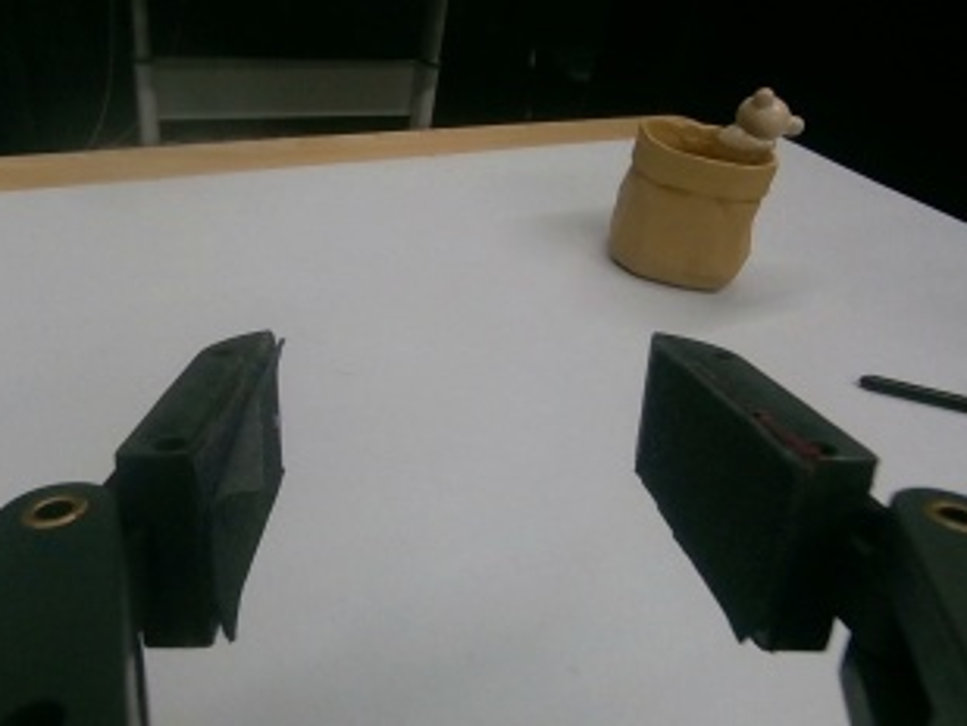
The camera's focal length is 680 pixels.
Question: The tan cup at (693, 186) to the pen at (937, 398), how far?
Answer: 6.3 inches.

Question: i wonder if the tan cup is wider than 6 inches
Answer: No.

